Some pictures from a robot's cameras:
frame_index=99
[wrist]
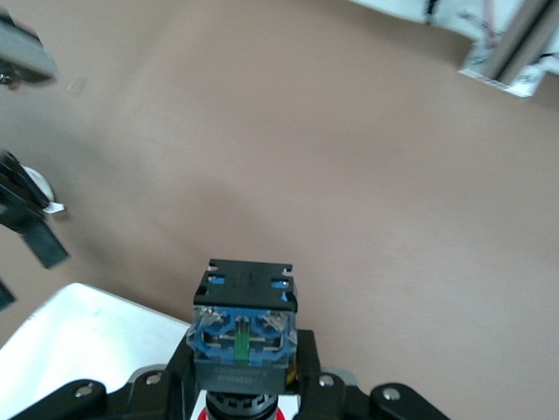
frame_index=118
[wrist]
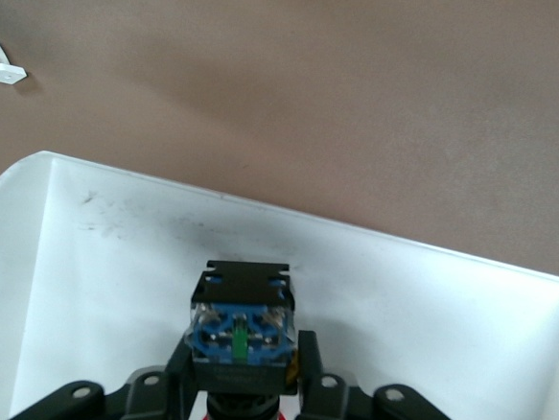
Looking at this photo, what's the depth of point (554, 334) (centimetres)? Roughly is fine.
~27 centimeters
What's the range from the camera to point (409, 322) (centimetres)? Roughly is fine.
~27 centimeters
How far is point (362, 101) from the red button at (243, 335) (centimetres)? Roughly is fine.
~22 centimeters
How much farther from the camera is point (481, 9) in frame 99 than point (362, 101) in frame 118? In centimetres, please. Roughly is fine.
17 centimeters
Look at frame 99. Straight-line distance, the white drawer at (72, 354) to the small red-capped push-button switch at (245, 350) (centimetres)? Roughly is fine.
~28 centimeters
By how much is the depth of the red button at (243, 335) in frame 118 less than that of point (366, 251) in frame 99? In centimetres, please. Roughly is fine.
29 centimeters
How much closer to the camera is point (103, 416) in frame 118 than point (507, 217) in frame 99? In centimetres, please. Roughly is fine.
30 centimeters
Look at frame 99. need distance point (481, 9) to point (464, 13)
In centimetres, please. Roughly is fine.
~2 centimeters
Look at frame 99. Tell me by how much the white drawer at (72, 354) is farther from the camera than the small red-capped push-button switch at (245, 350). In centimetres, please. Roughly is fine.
~20 centimeters
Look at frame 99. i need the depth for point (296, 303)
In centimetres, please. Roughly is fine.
~14 centimeters
